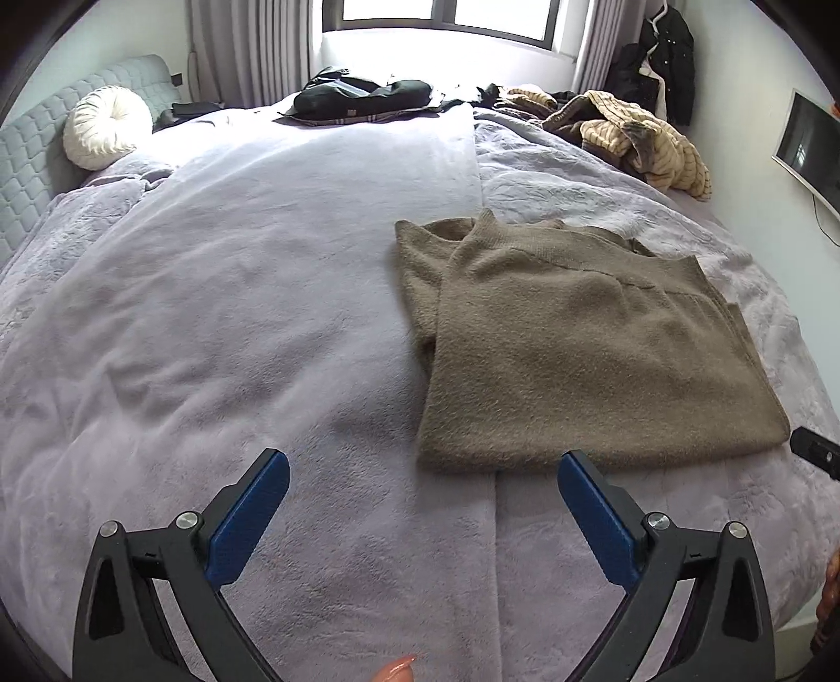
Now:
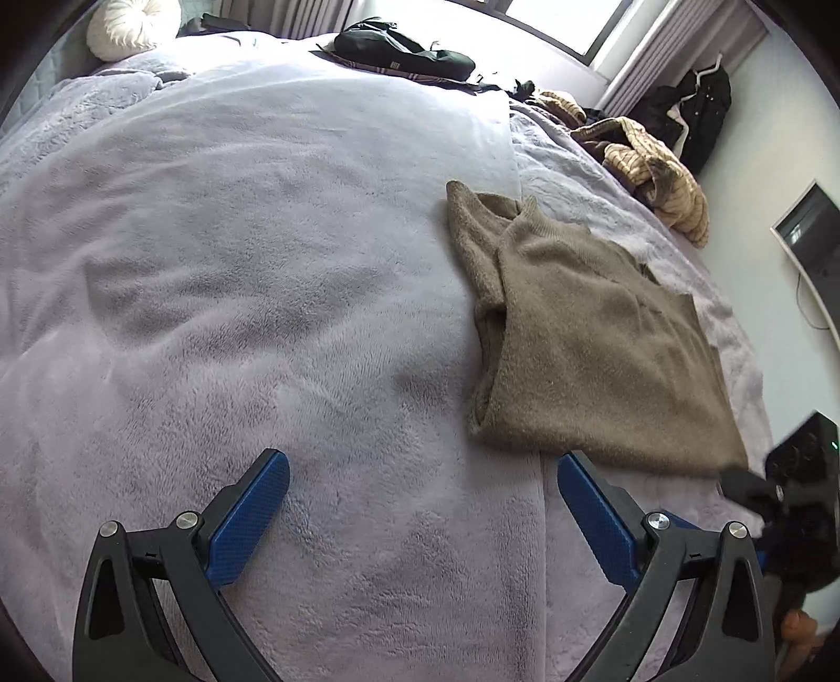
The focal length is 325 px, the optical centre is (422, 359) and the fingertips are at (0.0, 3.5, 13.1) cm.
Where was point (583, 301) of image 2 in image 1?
[540, 304]
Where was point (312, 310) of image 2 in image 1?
[270, 379]
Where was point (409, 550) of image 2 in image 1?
[354, 568]
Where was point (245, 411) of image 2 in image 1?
[219, 465]
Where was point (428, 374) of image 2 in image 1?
[368, 416]
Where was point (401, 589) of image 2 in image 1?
[349, 601]
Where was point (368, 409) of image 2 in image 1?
[309, 454]
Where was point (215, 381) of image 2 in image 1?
[201, 446]
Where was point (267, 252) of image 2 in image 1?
[233, 339]
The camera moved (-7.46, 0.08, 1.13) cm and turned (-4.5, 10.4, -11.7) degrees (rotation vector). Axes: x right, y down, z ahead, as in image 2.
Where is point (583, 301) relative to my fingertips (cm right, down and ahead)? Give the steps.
Same point in image 1: (540, 304)
Lens distortion: too large to triangulate
Depth by eye ~ 24.8 cm
Right of the camera ~ 13.5 cm
Down from the camera ~ -4.9 cm
From the fingertips = (right, down, depth) - fingertips = (13.5, -4.9, 24.8) - (0.0, 3.5, 13.1) = (13.5, -8.4, 11.7) cm
If I closed now, would that point be between the fingertips? no
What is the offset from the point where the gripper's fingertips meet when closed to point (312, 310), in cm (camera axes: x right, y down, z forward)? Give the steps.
Same point in image 1: (270, 379)
Lens distortion: too large to triangulate
Depth by eye ~ 16.3 cm
Right of the camera ~ -5.8 cm
Down from the camera ~ -2.5 cm
From the fingertips = (right, down, depth) - fingertips = (-5.8, -2.5, 16.3) - (0.0, 3.5, 13.1) = (-5.8, -6.0, 3.2) cm
If I closed now, would that point be between the fingertips? no
